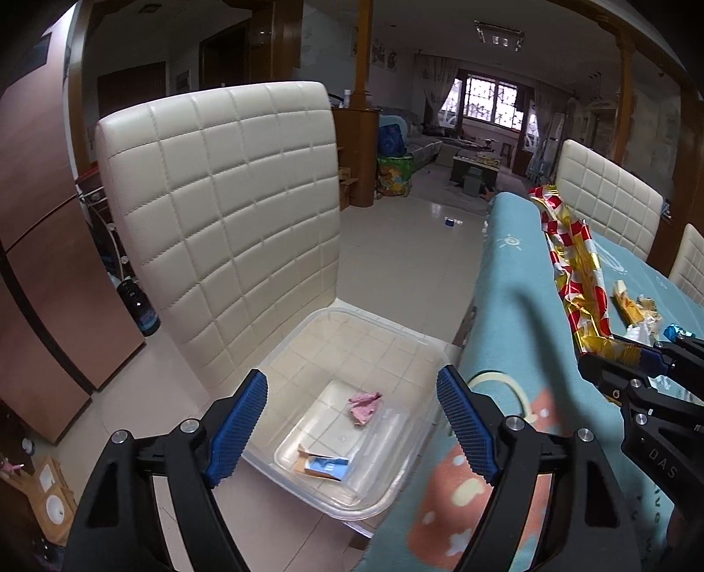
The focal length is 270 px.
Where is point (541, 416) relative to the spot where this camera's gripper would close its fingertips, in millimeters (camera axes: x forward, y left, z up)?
(11, -132, -47)

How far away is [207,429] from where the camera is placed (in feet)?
0.23

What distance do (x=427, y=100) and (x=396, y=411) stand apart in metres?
6.03

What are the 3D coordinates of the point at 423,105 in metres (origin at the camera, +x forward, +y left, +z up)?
(4.462, -1.477, 4.036)

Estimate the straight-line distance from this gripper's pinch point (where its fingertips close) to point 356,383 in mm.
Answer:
386

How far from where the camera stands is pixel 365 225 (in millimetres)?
2001

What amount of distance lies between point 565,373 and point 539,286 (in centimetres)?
12.2

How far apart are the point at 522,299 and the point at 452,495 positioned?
203 mm

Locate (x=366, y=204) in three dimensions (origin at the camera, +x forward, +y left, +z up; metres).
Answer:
(2.260, -0.125, 0.825)

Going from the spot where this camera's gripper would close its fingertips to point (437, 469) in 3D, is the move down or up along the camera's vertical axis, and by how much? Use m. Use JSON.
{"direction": "down", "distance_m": 0.070}

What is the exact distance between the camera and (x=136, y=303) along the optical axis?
41.41 inches

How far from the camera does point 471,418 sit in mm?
78

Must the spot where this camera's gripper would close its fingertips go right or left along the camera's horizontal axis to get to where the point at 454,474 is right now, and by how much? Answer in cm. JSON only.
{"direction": "right", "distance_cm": 6.0}

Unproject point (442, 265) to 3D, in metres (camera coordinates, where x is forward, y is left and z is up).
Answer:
(1.651, -0.573, 0.213)

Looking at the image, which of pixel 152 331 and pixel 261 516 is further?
pixel 152 331

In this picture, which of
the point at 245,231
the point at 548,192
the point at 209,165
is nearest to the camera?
the point at 548,192

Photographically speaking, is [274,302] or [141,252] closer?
[141,252]

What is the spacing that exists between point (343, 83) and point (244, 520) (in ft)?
9.91

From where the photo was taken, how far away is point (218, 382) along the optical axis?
40.9 centimetres

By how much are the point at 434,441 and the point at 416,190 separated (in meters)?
2.91

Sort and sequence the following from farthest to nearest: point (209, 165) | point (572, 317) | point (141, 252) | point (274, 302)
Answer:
point (274, 302) → point (209, 165) → point (141, 252) → point (572, 317)

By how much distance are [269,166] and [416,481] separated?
0.42m

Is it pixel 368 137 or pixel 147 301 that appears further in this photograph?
pixel 368 137

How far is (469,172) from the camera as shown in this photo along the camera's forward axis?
2692 millimetres

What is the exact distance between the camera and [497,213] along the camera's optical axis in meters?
0.45

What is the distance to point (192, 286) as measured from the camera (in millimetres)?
307

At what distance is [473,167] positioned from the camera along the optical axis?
2.65 meters
